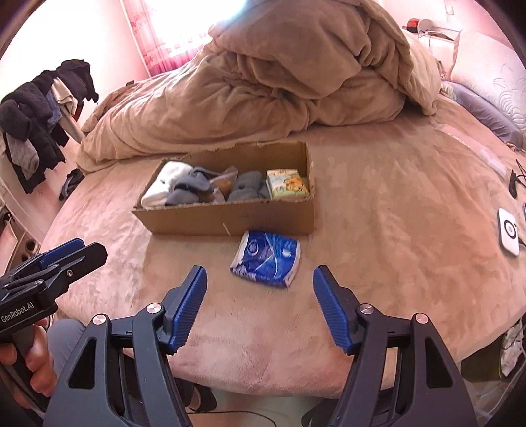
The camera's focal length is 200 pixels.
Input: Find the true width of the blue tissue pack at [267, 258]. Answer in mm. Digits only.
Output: 72
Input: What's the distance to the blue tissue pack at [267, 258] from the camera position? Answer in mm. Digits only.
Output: 220
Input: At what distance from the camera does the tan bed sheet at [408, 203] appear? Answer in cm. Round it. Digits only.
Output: 24
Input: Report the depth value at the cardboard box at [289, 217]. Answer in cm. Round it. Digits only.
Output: 23
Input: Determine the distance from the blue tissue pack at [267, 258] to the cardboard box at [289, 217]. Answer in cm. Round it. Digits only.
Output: 5
